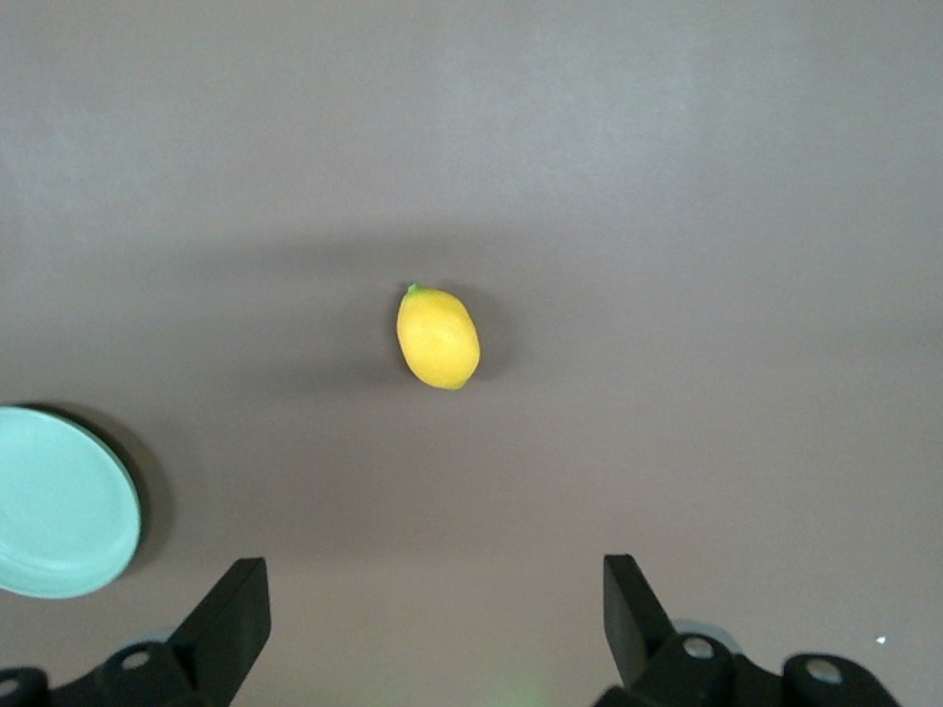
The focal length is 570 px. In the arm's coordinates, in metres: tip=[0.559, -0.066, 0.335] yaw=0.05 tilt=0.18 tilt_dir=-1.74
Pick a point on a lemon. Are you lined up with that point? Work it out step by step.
Lemon: pixel (436, 332)
Spot straight below the gripper: (472, 321)
Offset right in the image: about -0.026 m
Offset up in the image: about -0.005 m
Image right, in the arm's axes = (cos(yaw), sin(yaw)) = (cos(0.05), sin(0.05)) = (0.999, 0.050)
Image up, in the arm's axes = (-sin(yaw), cos(yaw)) = (-0.050, 0.999)
Move = offset right * image right + offset up * image up = -0.026 * (0.999, 0.050) + (-0.005) * (-0.050, 0.999) = (-0.026, -0.006) m
Target = tip + move = (0.559, -0.066) + (-0.026, -0.006) = (0.533, -0.072) m
Distance to move = sqrt((-0.026)^2 + (-0.006)^2) = 0.027 m
Lined up (within 0.02 m)? 0.027 >= 0.02, so no
